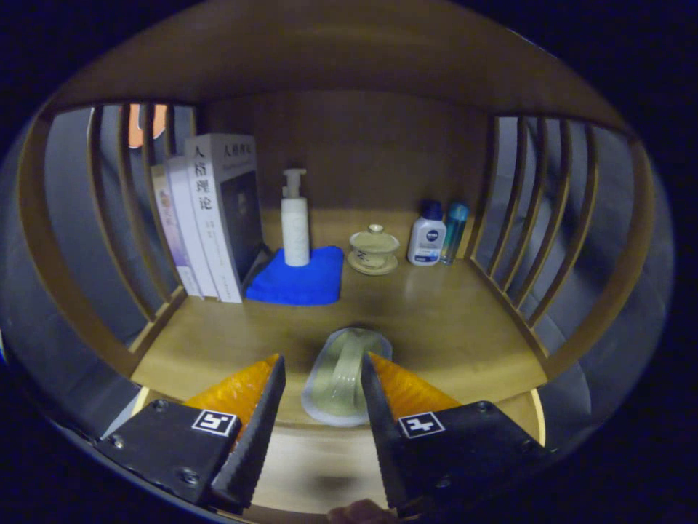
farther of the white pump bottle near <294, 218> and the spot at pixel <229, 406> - the white pump bottle near <294, 218>
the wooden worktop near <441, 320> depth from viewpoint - 12 inches
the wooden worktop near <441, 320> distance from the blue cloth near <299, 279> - 9 inches
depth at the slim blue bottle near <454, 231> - 16 inches
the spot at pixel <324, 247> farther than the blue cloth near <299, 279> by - 4 inches
